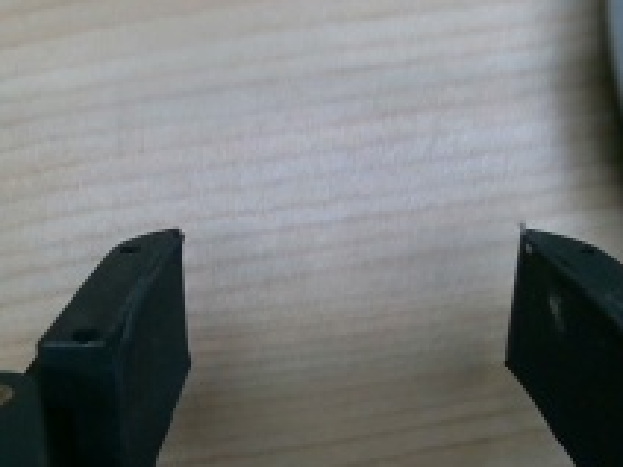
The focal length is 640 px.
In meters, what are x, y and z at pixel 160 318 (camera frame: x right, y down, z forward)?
(-0.020, 0.011, 0.082)

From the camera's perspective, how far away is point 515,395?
0.113 metres

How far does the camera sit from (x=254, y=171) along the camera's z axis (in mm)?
126

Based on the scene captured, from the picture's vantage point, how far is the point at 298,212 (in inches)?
4.86

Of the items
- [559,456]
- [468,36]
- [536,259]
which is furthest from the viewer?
[468,36]

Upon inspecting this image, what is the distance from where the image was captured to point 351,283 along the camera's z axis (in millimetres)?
119

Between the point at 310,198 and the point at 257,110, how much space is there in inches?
0.87

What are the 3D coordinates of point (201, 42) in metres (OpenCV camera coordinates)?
(-0.023, -0.040, 0.135)

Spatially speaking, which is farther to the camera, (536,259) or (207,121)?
(207,121)

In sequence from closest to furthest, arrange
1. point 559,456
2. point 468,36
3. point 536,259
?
point 536,259 < point 559,456 < point 468,36

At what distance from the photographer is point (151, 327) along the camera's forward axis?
0.257 feet

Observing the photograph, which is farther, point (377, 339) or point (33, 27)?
point (33, 27)

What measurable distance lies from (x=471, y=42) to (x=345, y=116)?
31 millimetres

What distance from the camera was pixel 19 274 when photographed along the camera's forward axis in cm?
12.1

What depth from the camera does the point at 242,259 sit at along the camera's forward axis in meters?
0.121

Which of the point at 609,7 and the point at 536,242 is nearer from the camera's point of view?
the point at 536,242

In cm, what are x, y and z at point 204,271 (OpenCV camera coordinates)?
(-2.0, 0.7, 12.0)

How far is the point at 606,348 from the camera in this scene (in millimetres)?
73

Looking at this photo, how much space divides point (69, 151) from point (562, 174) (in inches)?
3.86

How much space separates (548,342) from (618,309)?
1.4cm

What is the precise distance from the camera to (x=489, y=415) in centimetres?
11.2

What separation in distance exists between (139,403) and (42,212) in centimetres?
6.5
